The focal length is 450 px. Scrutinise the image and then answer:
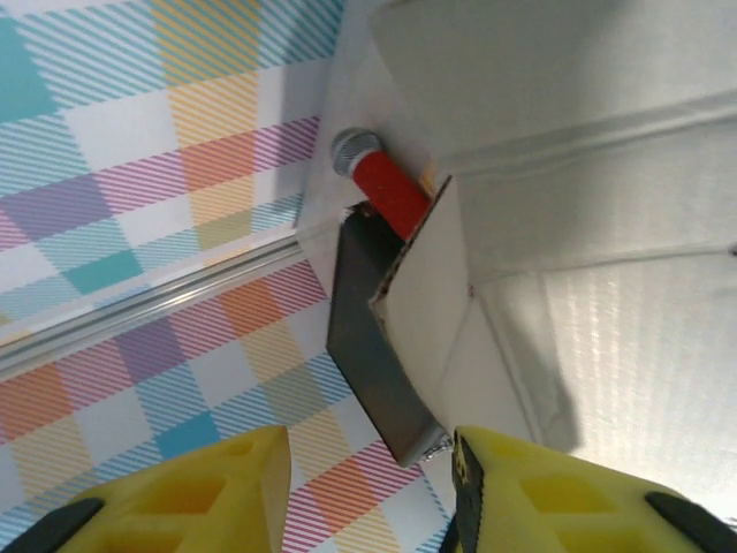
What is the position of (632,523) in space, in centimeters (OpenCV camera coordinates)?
(3.5, 3.2, 5.8)

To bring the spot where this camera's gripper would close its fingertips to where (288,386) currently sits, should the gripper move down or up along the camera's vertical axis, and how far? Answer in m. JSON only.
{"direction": "down", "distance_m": 0.148}

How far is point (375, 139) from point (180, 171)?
240mm

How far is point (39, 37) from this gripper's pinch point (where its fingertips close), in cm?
37.6

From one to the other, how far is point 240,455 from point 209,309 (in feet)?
2.447

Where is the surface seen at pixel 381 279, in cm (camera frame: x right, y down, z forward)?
(1.6, 0.1, 40.0)

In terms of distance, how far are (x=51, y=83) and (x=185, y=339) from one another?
483 millimetres

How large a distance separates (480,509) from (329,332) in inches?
21.22

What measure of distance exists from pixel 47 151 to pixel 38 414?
456 mm

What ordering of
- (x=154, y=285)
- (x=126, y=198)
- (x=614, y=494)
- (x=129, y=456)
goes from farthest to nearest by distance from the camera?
1. (x=154, y=285)
2. (x=129, y=456)
3. (x=126, y=198)
4. (x=614, y=494)

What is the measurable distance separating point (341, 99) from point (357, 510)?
0.608 m

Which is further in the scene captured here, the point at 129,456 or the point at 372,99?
the point at 129,456

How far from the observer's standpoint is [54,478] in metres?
0.640

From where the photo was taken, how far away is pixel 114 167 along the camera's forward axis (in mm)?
458

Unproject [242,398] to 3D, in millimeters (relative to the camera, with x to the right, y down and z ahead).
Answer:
(-198, 197, 741)

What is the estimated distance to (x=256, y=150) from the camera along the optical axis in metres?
0.547

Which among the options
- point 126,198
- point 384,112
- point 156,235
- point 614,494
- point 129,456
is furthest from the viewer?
point 129,456

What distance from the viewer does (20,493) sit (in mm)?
625

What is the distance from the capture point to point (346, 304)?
1.662ft

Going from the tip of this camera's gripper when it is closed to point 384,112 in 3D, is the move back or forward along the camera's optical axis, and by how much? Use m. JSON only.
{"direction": "forward", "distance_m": 0.324}

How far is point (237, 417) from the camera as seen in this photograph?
2.390 ft

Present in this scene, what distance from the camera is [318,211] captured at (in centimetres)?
65.8

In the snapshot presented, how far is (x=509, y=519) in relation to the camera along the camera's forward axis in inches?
2.37

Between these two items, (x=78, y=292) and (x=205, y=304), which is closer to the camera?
(x=78, y=292)

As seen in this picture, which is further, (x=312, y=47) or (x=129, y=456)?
(x=129, y=456)

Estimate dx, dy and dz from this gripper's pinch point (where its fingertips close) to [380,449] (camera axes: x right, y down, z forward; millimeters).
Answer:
(28, 254, 666)

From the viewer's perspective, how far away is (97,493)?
6.6cm
